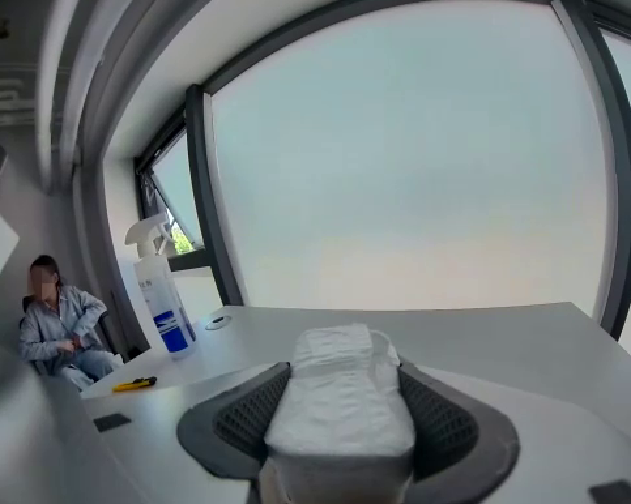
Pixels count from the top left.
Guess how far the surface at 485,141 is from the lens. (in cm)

approximately 43.3 cm

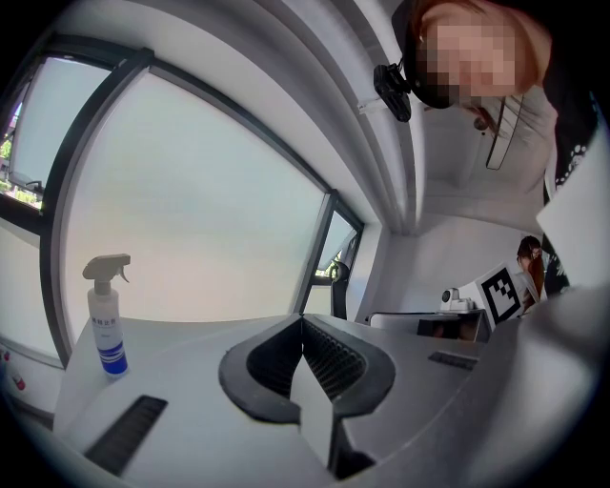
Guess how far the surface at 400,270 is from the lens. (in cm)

approximately 222.7 cm

